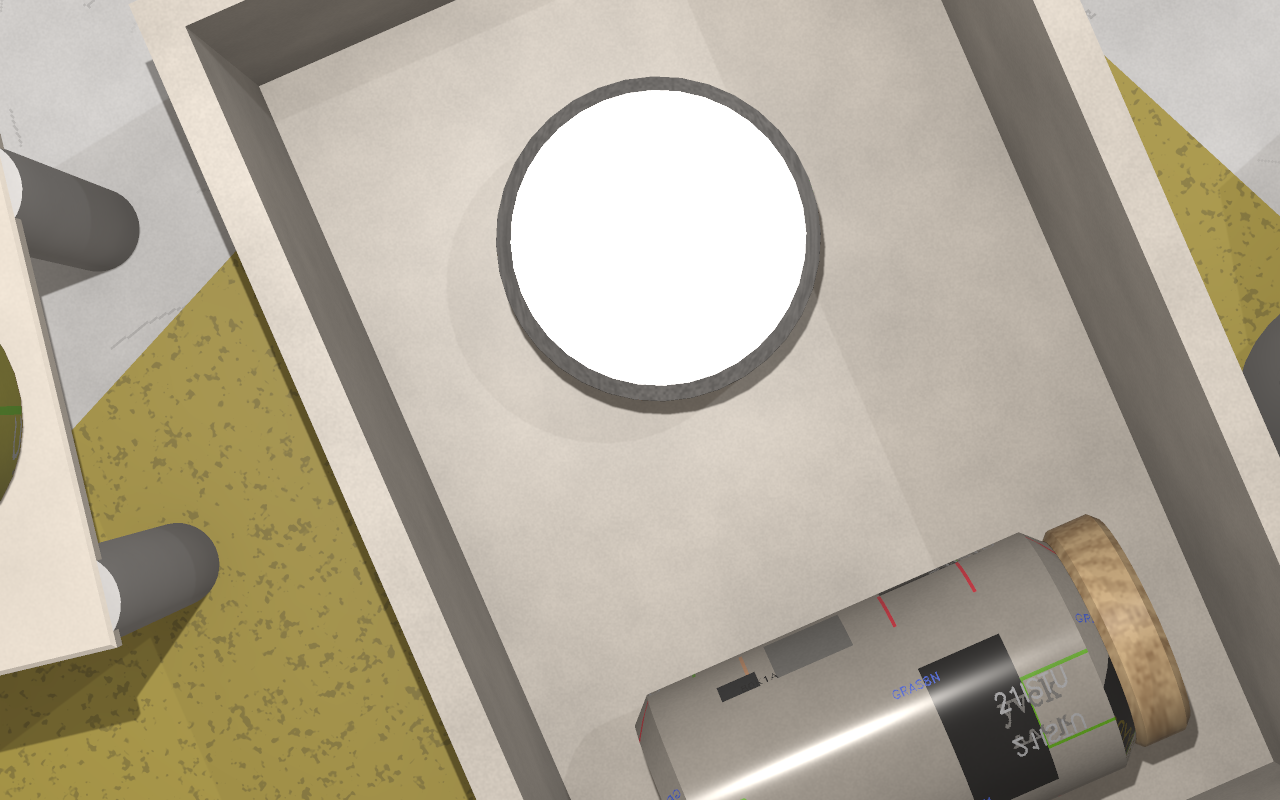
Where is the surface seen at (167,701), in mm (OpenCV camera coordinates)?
(-130, 83, 724)

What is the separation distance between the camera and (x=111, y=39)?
2.380 ft

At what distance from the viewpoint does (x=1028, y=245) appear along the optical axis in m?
0.720

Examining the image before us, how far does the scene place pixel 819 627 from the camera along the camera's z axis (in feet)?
2.230

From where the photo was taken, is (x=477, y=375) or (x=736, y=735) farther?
(x=477, y=375)

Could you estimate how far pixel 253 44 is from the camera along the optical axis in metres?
0.659

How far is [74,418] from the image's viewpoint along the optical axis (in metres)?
0.726

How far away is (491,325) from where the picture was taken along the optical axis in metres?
0.720

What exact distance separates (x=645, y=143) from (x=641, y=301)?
4.1 cm

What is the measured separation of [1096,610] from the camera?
25.95 inches

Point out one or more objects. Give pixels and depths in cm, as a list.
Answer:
- can (658,238): 68.5 cm

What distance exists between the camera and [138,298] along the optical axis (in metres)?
0.726

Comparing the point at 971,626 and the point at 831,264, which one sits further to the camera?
the point at 831,264

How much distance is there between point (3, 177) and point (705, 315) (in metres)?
0.189

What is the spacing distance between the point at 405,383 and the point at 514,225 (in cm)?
6.2

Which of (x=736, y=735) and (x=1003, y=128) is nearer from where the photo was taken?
(x=736, y=735)

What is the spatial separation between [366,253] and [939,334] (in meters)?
0.158

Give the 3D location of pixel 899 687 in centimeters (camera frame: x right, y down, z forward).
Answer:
(6.5, 7.2, 65.7)
